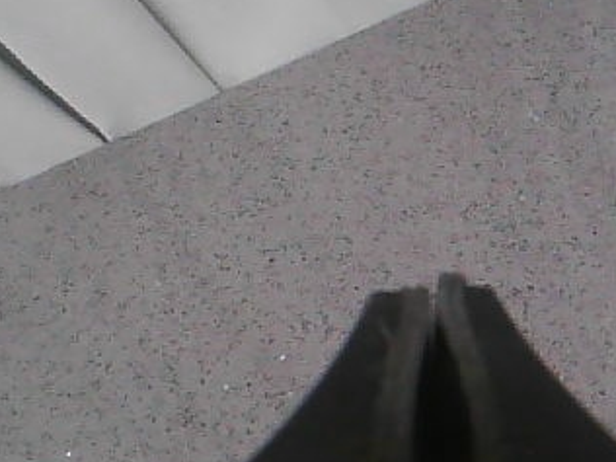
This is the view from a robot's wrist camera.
1. How far away from the viewer does the point at column 447, row 41 sit, in millimeters?
The camera is 630 mm from the point at column 447, row 41.
2. Give me the range from the camera to the point at column 422, row 429. Answer in millimeters.
Close to 101 mm.
3. which one closer to camera, the point at column 168, row 12 or the point at column 312, row 365?
The point at column 312, row 365 is closer to the camera.
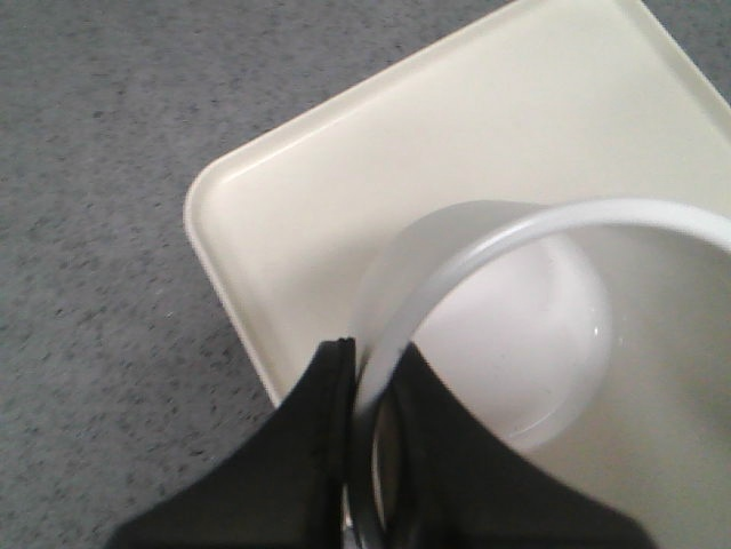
4. How far away from the viewer does the point at column 446, row 402 sit, in millimeters?
The camera is 91 mm from the point at column 446, row 402.
5. Give me the range from the camera to the point at column 267, row 518. Answer in millimeters.
Close to 59 mm.
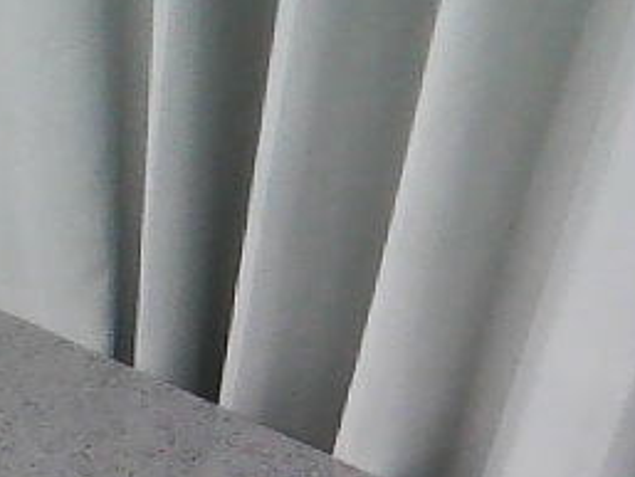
6. How far away from the viewer does the point at column 483, row 460 sit, in millimeters?
The camera is 720 mm from the point at column 483, row 460.
7. Give me the range from the camera to the point at column 450, row 53. Answer in millimeters.
Close to 606 mm.
